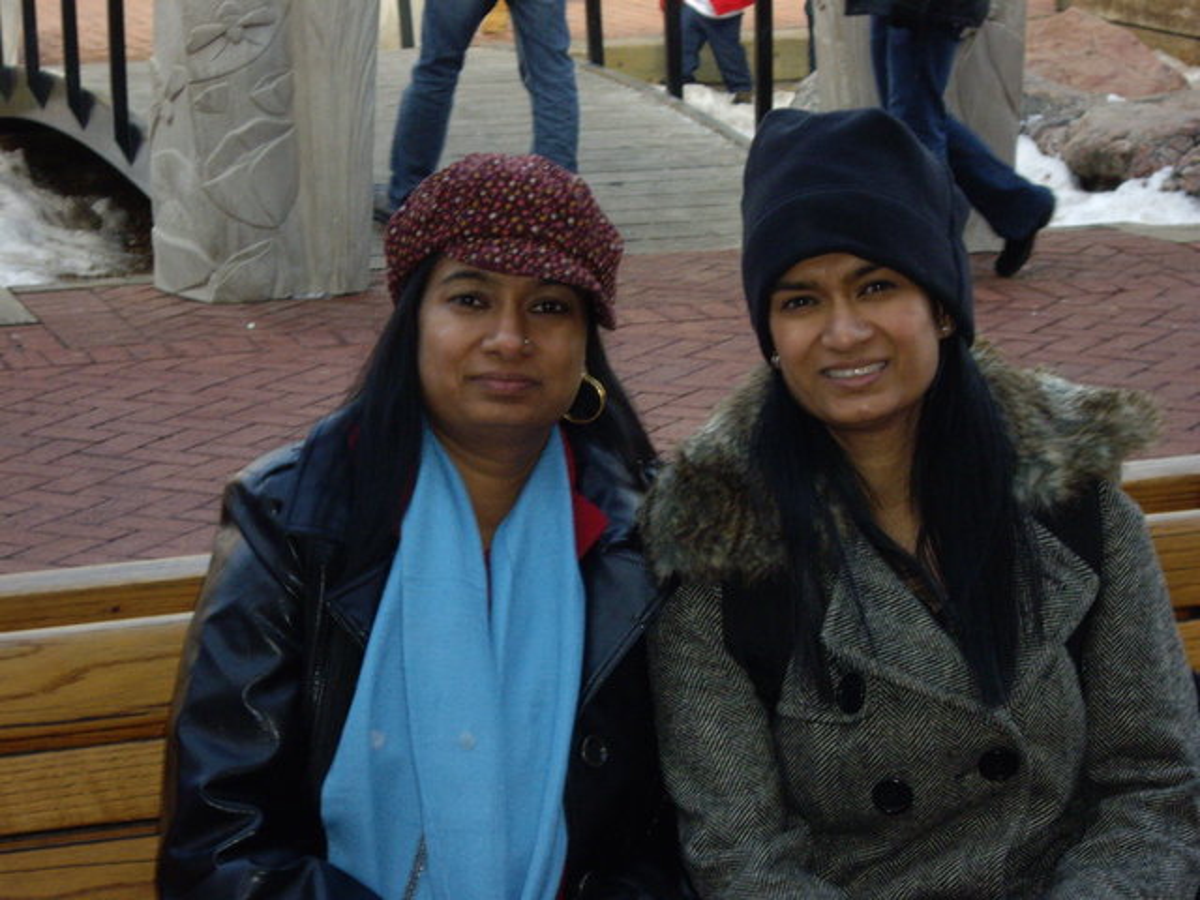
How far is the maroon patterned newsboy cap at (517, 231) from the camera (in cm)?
304.0
